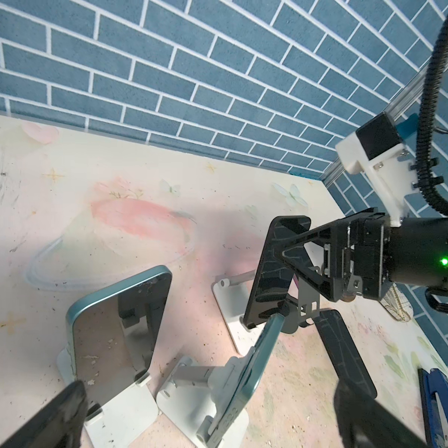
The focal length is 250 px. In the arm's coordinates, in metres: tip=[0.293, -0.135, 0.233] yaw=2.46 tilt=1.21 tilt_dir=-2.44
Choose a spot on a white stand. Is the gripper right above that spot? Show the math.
White stand: at (122, 419)
Going straight down, the gripper lands at: (105, 442)
Gap right in the image ≈ 0.012 m
Gap up in the image ≈ 0.017 m
Image right, in the arm's axes = (cos(yaw), sin(yaw)) = (cos(2.46), sin(2.46)) = (-0.777, 0.630)
Image up, in the arm's axes = (-sin(yaw), cos(yaw)) = (-0.630, -0.777)
Move = gap right · image right + gap up · image up = 0.012 · (-0.777, 0.630) + 0.017 · (-0.630, -0.777) = (-0.020, -0.006) m
Goal = tip + move = (0.293, -0.135) + (-0.020, -0.006) = (0.273, -0.141) m
Length of the move = √((-0.020)² + (-0.006)²) = 0.021 m
Lined up (within 0.02 m)? 0.021 ≥ 0.02, so no
